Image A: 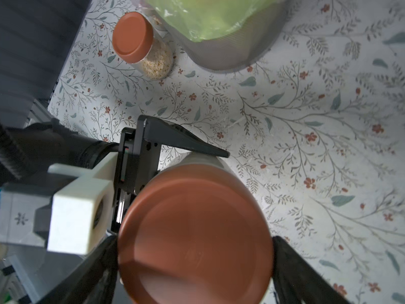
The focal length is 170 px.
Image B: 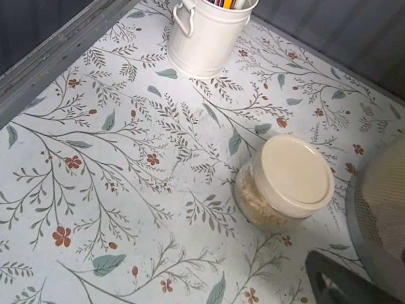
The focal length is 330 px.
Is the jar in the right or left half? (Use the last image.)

right

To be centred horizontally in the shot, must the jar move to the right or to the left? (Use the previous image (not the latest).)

right

